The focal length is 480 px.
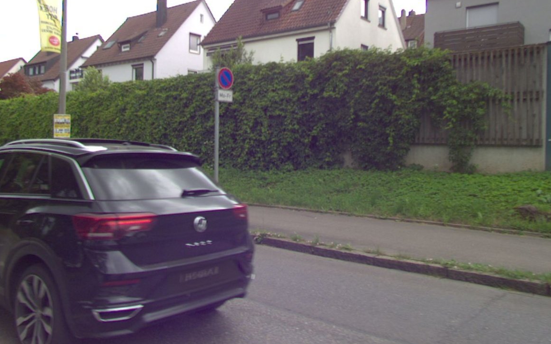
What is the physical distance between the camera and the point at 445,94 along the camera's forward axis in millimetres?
10657

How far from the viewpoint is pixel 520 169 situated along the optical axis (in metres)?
10.2

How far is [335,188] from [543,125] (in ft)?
15.9

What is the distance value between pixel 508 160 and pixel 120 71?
1279 inches

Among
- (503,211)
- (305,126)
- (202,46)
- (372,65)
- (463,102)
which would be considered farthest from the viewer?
(202,46)

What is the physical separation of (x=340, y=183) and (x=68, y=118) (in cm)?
1084

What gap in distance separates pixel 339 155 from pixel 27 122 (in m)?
17.0

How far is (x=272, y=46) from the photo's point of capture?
1084 inches

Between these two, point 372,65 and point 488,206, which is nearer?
point 488,206

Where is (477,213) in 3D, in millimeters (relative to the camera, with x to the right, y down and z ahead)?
(3480, 683, 8544)

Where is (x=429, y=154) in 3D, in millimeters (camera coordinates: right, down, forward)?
(3562, -422, 11342)

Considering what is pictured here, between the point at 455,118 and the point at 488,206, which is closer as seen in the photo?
the point at 488,206

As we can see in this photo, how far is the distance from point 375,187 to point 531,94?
387cm

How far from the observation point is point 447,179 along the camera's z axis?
1049 centimetres

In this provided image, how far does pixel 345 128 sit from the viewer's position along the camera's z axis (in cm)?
1214

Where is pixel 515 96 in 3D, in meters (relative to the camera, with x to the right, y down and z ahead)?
(4.93, -1.52, 10.07)

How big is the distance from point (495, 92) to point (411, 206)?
3100mm

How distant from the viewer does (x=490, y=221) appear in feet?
27.0

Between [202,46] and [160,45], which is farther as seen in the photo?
[202,46]

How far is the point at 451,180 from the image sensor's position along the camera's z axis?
10401mm

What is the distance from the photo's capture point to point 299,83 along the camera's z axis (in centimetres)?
1291

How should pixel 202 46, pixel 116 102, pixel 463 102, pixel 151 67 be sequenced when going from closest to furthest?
pixel 463 102
pixel 116 102
pixel 151 67
pixel 202 46

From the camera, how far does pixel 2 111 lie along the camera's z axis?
24363 mm
